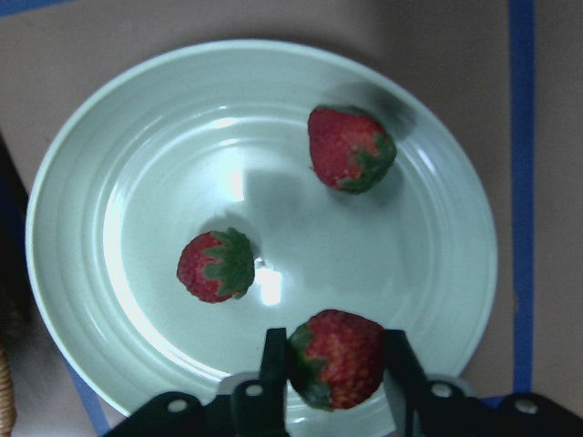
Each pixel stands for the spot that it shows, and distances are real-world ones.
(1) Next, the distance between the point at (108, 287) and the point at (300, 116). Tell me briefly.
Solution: Estimated: 12.1cm.
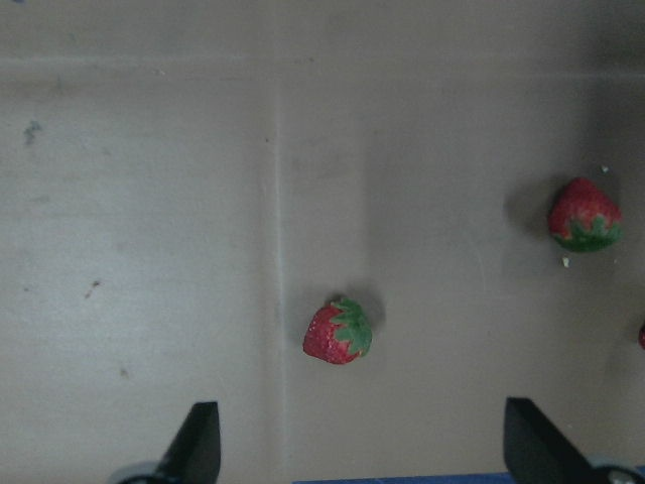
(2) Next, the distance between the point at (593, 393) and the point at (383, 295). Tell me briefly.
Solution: Estimated: 13.0cm.
